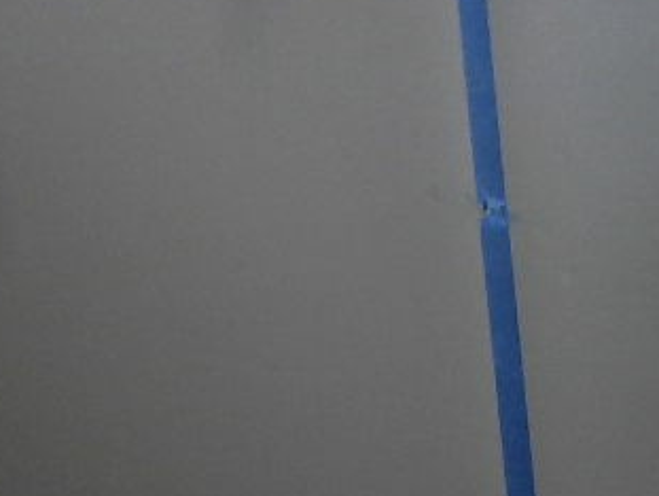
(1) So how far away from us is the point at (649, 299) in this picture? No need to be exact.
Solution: The distance between the lens and the point at (649, 299) is 0.34 m.
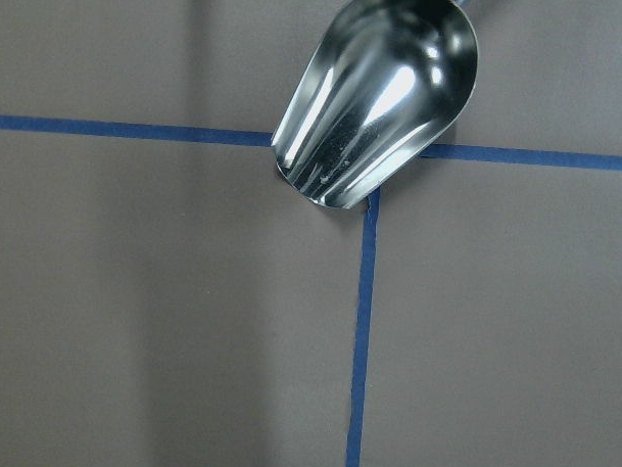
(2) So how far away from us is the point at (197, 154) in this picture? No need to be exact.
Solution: The distance between the lens and the point at (197, 154) is 0.34 m.
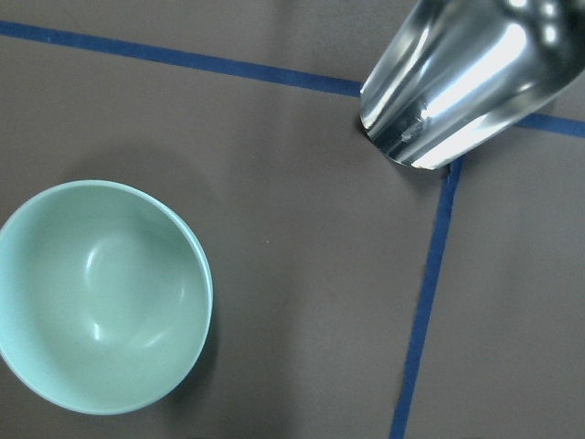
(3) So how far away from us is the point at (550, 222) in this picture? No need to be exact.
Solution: The distance between the lens and the point at (550, 222) is 0.28 m.
